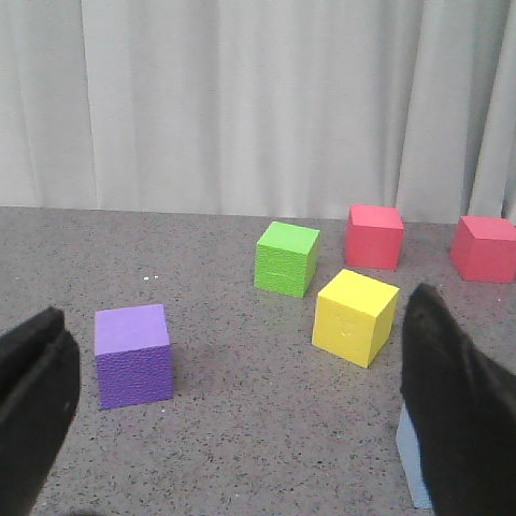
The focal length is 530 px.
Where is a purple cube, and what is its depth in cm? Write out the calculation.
Position in the image: (133, 343)
Edge pixels: (127, 307), (138, 403)
Span in pixels = √((138 - 127)² + (403 - 307)²) = 97 px
Physical span ≈ 8.3 cm
Depth = focal length × physical span / span in pixels = 530 × 8.3 / 97 = 45.4 cm
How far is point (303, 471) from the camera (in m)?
0.404
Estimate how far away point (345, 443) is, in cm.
42.9
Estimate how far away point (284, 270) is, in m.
0.596
